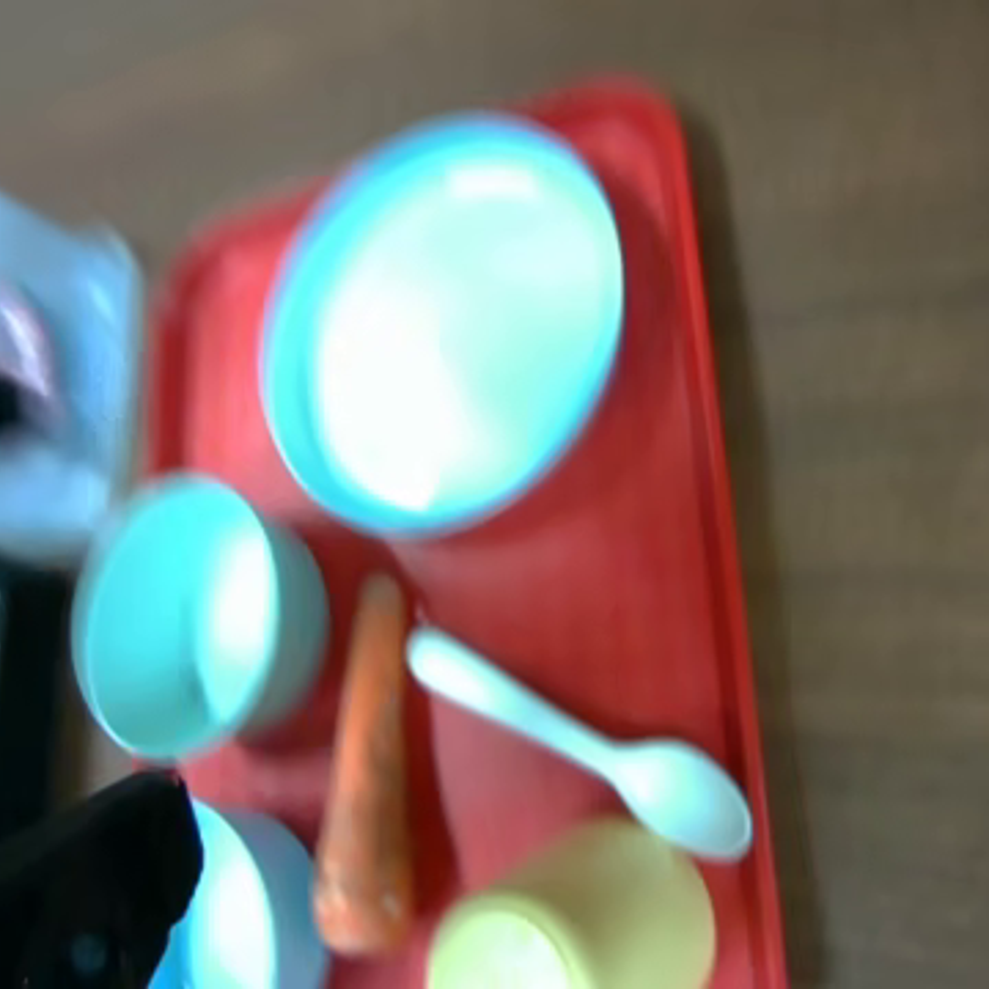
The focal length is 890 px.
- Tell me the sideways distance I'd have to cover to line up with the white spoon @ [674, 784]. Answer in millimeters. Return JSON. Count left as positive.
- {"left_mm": -23}
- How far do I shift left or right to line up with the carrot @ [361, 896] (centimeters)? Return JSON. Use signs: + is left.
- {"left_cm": 9.2}
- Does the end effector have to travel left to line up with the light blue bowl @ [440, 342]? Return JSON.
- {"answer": true}
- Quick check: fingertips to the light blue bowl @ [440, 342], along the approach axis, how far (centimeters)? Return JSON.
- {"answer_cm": 32.3}
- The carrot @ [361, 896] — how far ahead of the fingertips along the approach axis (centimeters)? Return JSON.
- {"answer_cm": 16.4}
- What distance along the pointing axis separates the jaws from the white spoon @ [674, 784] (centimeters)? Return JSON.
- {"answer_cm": 16.9}
